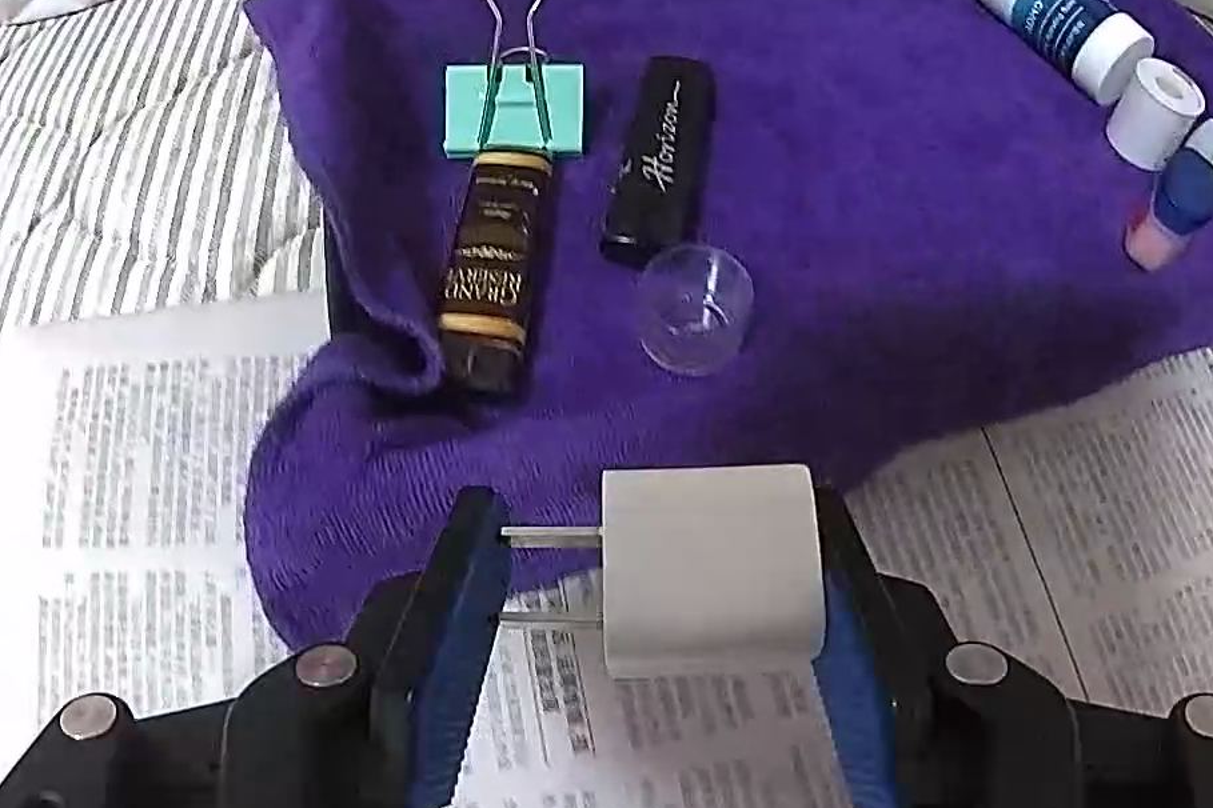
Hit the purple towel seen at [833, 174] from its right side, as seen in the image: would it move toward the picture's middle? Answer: yes
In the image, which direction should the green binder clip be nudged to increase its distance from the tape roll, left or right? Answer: left
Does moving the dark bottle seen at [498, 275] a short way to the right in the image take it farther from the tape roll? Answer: no
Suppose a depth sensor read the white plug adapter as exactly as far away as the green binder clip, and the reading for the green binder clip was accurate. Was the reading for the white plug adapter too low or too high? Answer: too high
